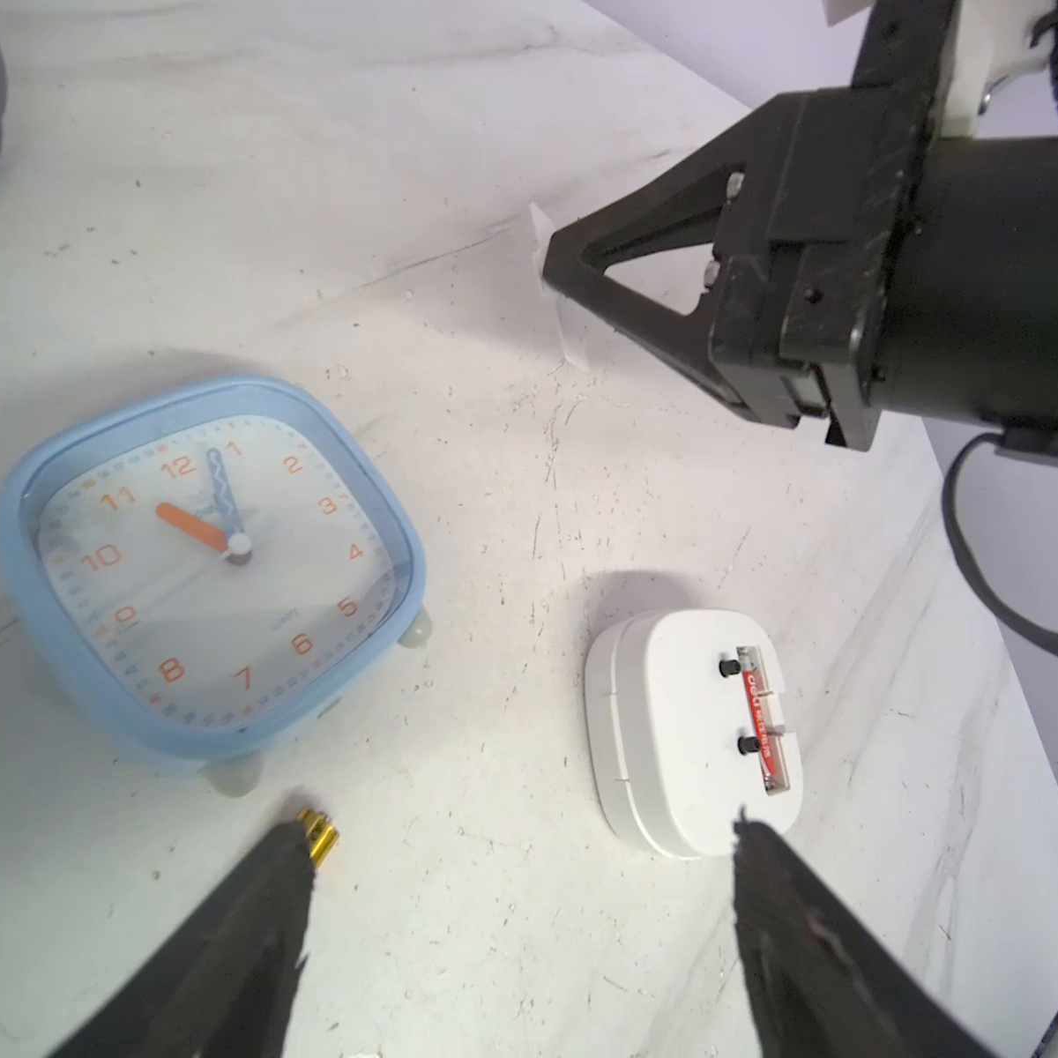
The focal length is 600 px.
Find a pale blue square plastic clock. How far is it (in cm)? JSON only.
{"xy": [214, 573], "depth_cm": 16.0}
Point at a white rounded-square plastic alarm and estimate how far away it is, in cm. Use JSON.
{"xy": [678, 733], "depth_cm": 22.9}
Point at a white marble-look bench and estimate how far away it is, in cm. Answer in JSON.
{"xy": [521, 438], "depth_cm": 28.2}
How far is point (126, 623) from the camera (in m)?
0.145
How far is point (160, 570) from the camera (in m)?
0.153
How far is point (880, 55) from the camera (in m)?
0.110
